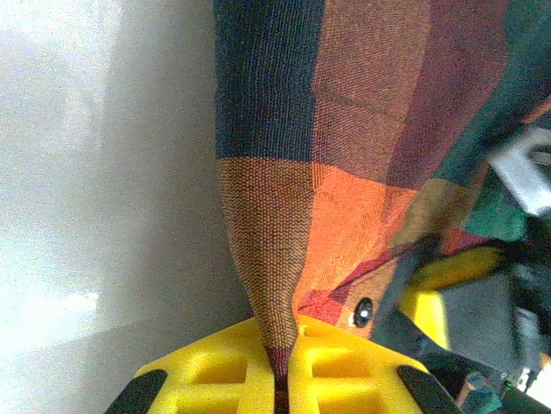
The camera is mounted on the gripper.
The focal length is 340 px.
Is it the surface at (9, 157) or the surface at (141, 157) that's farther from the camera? surface at (141, 157)
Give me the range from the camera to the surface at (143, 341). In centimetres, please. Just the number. 13.0
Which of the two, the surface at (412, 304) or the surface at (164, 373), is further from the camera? surface at (412, 304)
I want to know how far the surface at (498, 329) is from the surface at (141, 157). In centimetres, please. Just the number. 19.1
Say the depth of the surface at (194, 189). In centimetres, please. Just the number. 12.6
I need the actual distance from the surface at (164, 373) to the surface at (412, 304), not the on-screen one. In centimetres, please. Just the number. 17.3
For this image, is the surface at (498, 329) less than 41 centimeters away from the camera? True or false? True
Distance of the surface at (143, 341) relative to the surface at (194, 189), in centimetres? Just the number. 6.2
